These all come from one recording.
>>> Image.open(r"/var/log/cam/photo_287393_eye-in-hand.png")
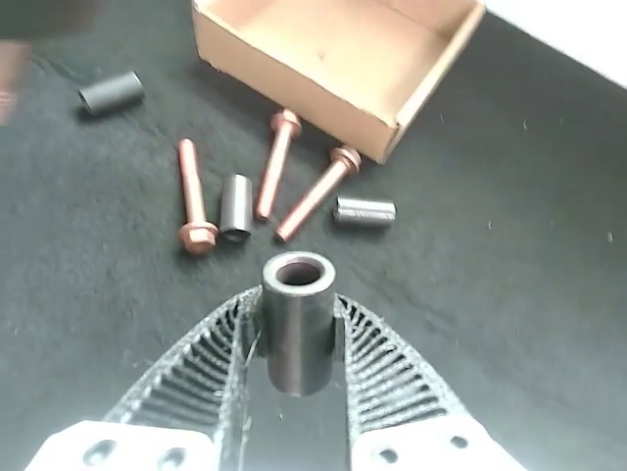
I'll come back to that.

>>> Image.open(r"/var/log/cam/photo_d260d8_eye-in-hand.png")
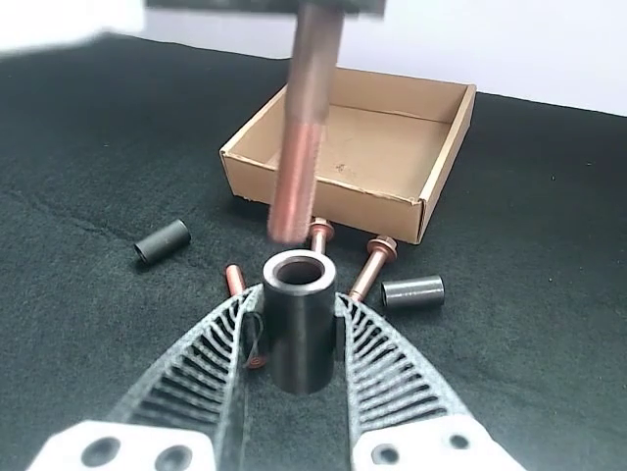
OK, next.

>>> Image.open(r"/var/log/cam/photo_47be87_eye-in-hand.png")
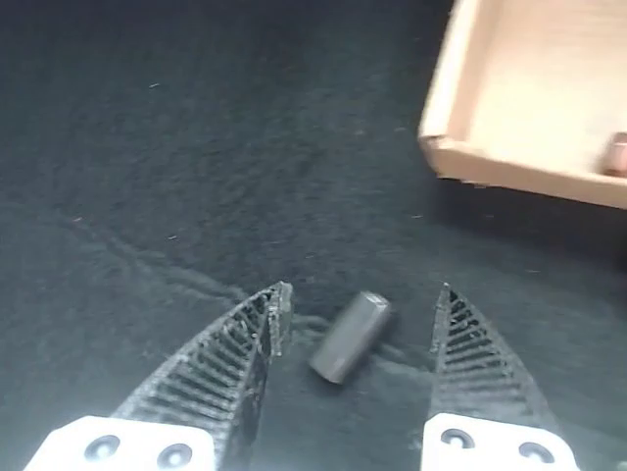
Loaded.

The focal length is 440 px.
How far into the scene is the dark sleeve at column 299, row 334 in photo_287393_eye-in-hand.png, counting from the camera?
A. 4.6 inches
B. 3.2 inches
A
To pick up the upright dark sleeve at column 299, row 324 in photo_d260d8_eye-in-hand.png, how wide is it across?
0.8 inches.
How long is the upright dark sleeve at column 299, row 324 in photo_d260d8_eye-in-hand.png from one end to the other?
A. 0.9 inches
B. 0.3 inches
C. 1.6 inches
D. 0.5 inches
C
